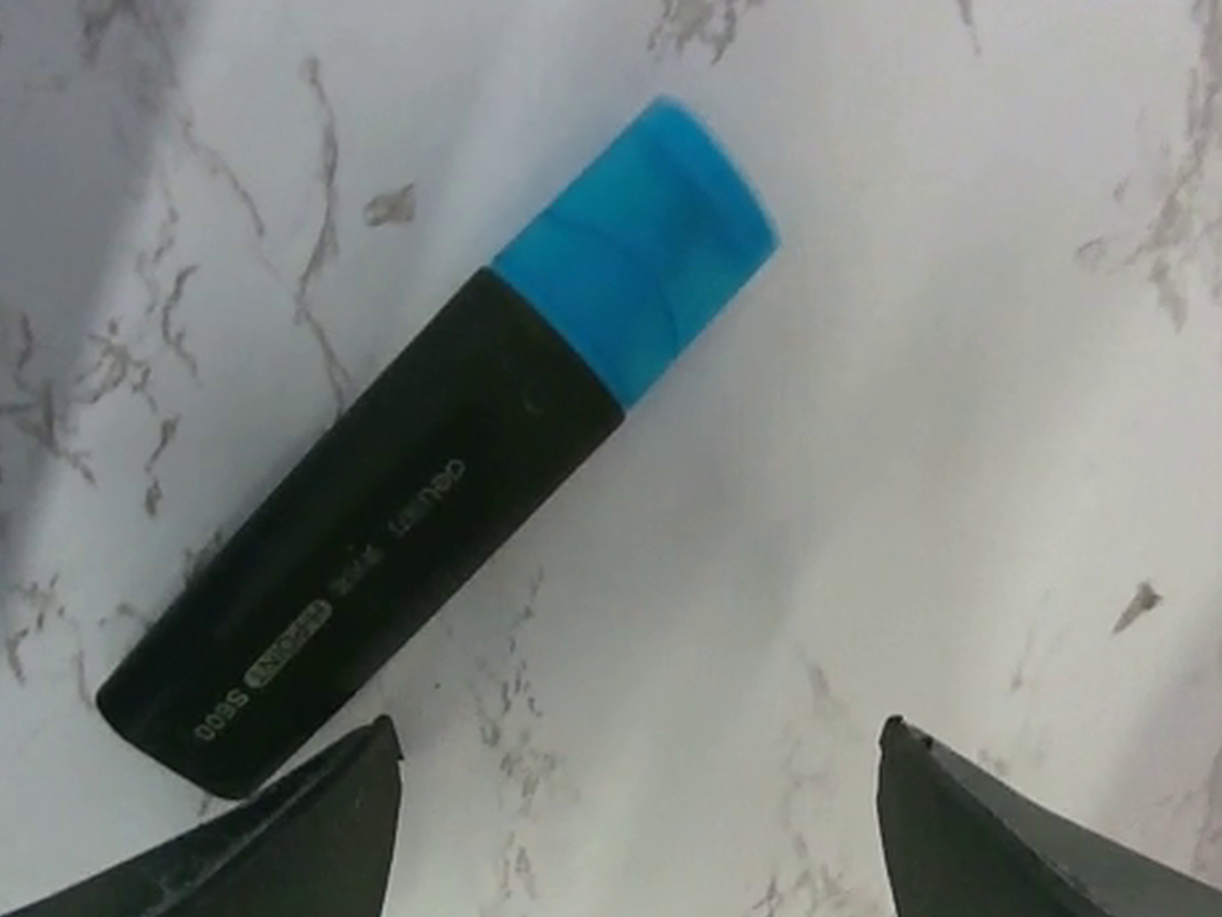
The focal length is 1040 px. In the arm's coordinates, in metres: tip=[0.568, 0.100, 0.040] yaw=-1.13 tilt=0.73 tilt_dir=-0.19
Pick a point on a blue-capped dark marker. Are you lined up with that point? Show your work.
Blue-capped dark marker: at (532, 365)
Where the gripper would land, going straight down: (576, 706)
Error right in the image: about -0.014 m
Error up in the image: about 0.054 m
Image right, in the arm's axes = (cos(yaw), sin(yaw)) = (cos(-1.13), sin(-1.13)) = (0.427, -0.904)
Image up, in the arm's axes = (-sin(yaw), cos(yaw)) = (0.904, 0.427)
Move = error right * image right + error up * image up = -0.014 * (0.427, -0.904) + 0.054 * (0.904, 0.427) = (0.043, 0.036) m
Goal = tip + move = (0.568, 0.100) + (0.043, 0.036) = (0.611, 0.136) m
Length of the move = sqrt(0.043^2 + 0.036^2) = 0.056 m
Lined up (within 0.02 m)? 0.056 >= 0.02, so no
